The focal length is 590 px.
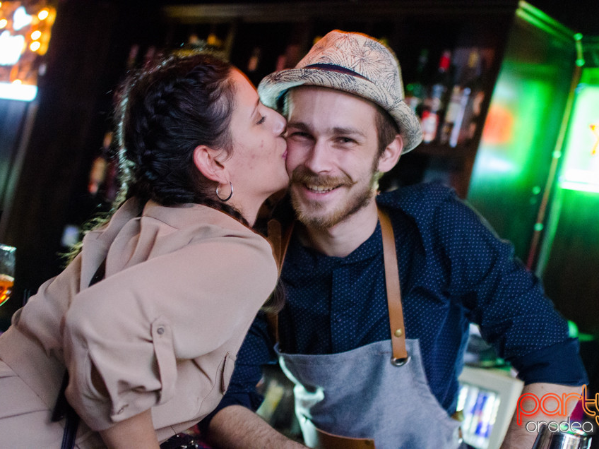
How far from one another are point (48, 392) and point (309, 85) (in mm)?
963

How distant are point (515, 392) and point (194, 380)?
1821 mm

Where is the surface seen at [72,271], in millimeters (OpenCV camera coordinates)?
(-411, 85, 1060)

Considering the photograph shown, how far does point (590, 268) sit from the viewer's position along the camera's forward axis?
311 cm

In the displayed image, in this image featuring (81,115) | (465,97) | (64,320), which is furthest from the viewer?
(81,115)

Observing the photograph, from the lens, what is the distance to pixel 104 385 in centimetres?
82

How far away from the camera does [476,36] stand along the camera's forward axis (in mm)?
2851

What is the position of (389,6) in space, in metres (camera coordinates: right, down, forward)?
(0.45, -1.10, 2.96)

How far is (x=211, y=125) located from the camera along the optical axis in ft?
3.83

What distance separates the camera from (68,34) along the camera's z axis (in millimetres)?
3862

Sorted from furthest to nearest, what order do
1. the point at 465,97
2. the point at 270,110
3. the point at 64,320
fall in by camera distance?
the point at 465,97, the point at 270,110, the point at 64,320

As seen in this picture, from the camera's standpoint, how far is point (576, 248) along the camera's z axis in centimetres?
316

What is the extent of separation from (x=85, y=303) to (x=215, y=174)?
0.46 meters

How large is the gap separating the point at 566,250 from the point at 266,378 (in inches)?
70.2

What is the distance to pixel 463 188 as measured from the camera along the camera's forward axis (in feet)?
8.81

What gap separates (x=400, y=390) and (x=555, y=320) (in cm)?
41

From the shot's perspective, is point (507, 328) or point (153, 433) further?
point (507, 328)

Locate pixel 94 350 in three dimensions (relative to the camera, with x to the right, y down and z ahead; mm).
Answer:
(-278, 171, 794)

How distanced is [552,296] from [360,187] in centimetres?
212

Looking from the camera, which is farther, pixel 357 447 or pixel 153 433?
pixel 357 447

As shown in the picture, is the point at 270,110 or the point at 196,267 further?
the point at 270,110

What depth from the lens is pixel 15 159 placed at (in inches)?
153

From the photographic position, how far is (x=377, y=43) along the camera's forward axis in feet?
5.07
